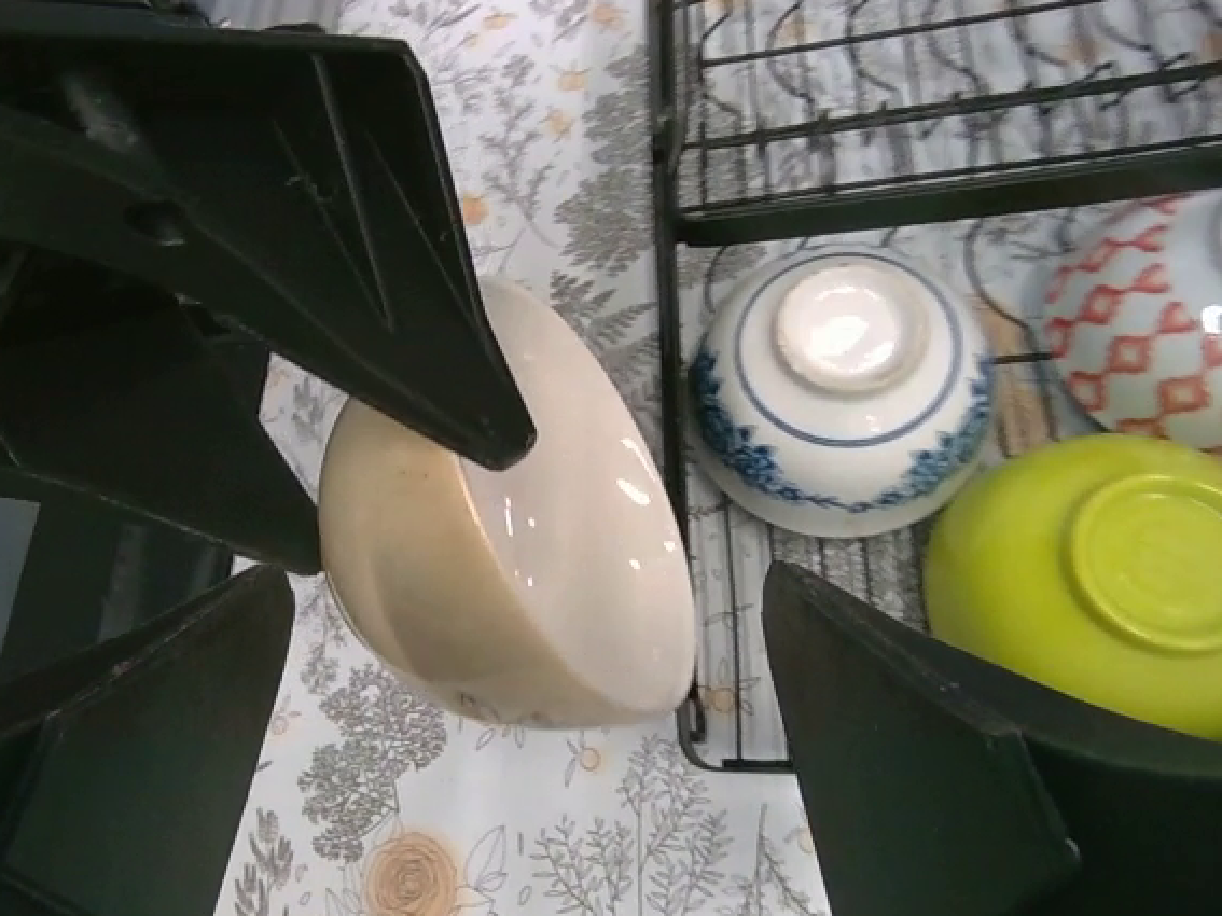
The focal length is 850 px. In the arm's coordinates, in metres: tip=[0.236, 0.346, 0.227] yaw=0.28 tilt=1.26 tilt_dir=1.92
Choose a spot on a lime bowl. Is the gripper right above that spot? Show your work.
Lime bowl: pixel (1076, 557)
Spot straight below the gripper: (540, 600)
Error right in the picture ≈ 0.135 m
Error up in the picture ≈ 0.032 m
Picture right, in the arm's axes = (cos(yaw), sin(yaw)) = (cos(0.28), sin(0.28)) = (0.961, 0.276)
Picture up, in the arm's axes = (-sin(yaw), cos(yaw)) = (-0.276, 0.961)
Move = error right · picture right + error up · picture up = 0.135 · (0.961, 0.276) + 0.032 · (-0.276, 0.961) = (0.121, 0.068) m
Goal = tip + move = (0.236, 0.346) + (0.121, 0.068) = (0.357, 0.414) m
Length of the move = √(0.121² + 0.068²) = 0.139 m
Lined up (within 0.02 m)? 0.139 ≥ 0.02, so no
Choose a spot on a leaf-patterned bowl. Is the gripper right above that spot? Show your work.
Leaf-patterned bowl: pixel (841, 369)
Spot straight below the gripper: (540, 600)
Error right in the picture ≈ 0.079 m
Error up in the picture ≈ 0.100 m
Picture right, in the arm's axes = (cos(yaw), sin(yaw)) = (cos(0.28), sin(0.28)) = (0.961, 0.276)
Picture up, in the arm's axes = (-sin(yaw), cos(yaw)) = (-0.276, 0.961)
Move = error right · picture right + error up · picture up = 0.079 · (0.961, 0.276) + 0.100 · (-0.276, 0.961) = (0.048, 0.118) m
Goal = tip + move = (0.236, 0.346) + (0.048, 0.118) = (0.284, 0.464) m
Length of the move = √(0.048² + 0.118²) = 0.127 m
Lined up (within 0.02 m)? 0.127 ≥ 0.02, so no
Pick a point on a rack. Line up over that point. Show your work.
Rack: pixel (966, 100)
Spot straight below the gripper: (540, 600)
Error right in the picture ≈ 0.162 m
Error up in the picture ≈ 0.267 m
Picture right, in the arm's axes = (cos(yaw), sin(yaw)) = (cos(0.28), sin(0.28)) = (0.961, 0.276)
Picture up, in the arm's axes = (-sin(yaw), cos(yaw)) = (-0.276, 0.961)
Move = error right · picture right + error up · picture up = 0.162 · (0.961, 0.276) + 0.267 · (-0.276, 0.961) = (0.082, 0.301) m
Goal = tip + move = (0.236, 0.346) + (0.082, 0.301) = (0.318, 0.647) m
Length of the move = √(0.082² + 0.301²) = 0.312 m
Already lined up (within 0.02 m)? 0.312 ≥ 0.02, so no
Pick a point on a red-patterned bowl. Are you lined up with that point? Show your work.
Red-patterned bowl: pixel (1128, 326)
Spot straight below the gripper: (540, 600)
Error right in the picture ≈ 0.176 m
Error up in the picture ≈ 0.116 m
Picture right, in the arm's axes = (cos(yaw), sin(yaw)) = (cos(0.28), sin(0.28)) = (0.961, 0.276)
Picture up, in the arm's axes = (-sin(yaw), cos(yaw)) = (-0.276, 0.961)
Move = error right · picture right + error up · picture up = 0.176 · (0.961, 0.276) + 0.116 · (-0.276, 0.961) = (0.137, 0.160) m
Goal = tip + move = (0.236, 0.346) + (0.137, 0.160) = (0.373, 0.506) m
Length of the move = √(0.137² + 0.160²) = 0.211 m
Lined up (within 0.02 m)? 0.211 ≥ 0.02, so no
